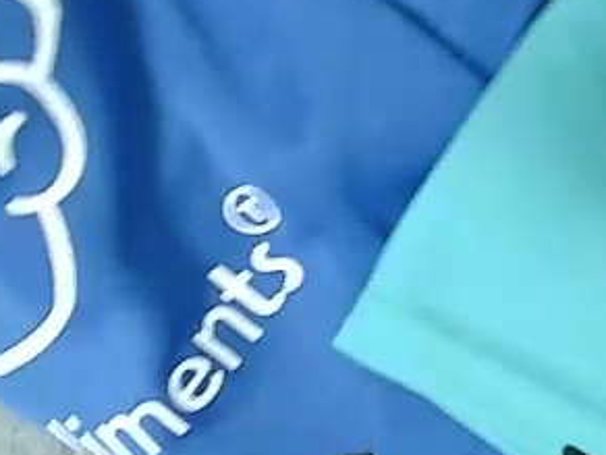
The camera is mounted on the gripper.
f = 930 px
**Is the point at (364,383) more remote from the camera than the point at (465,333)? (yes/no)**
yes

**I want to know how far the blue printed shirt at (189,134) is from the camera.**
I'd estimate 212 mm.

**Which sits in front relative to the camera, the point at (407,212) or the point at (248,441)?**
The point at (407,212) is closest.

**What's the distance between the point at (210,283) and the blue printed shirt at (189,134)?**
The distance is about 34 mm.

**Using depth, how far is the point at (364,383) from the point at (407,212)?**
Straight line: 51 mm.

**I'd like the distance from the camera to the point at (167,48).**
Around 207 mm.

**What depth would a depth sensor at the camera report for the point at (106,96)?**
Roughly 199 mm.

